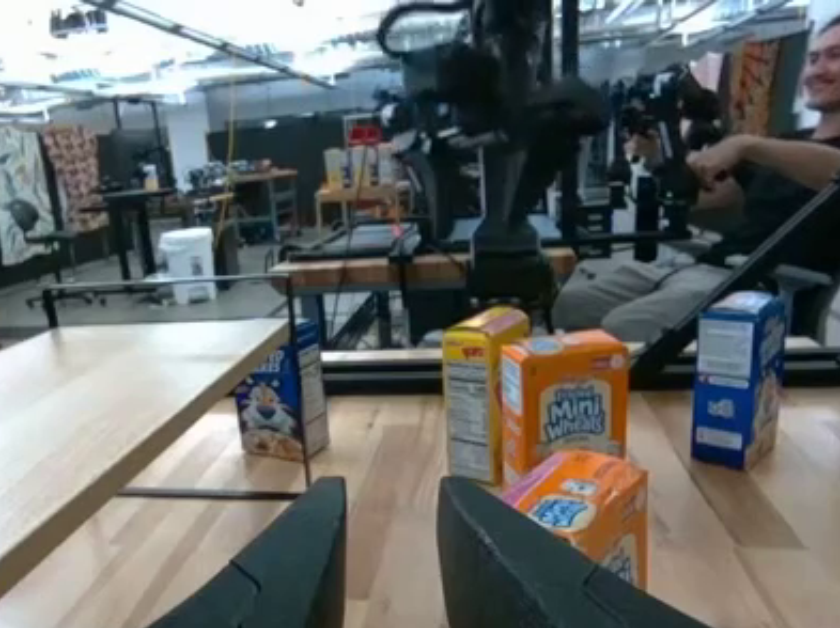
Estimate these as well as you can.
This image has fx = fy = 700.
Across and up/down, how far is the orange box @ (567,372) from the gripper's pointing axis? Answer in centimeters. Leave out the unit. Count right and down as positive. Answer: (+14.0, +8.8)
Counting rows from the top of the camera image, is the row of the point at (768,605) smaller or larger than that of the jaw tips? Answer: larger
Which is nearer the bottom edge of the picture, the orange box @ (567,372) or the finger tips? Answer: the finger tips
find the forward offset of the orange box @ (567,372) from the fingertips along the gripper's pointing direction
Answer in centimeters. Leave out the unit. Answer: 33.4
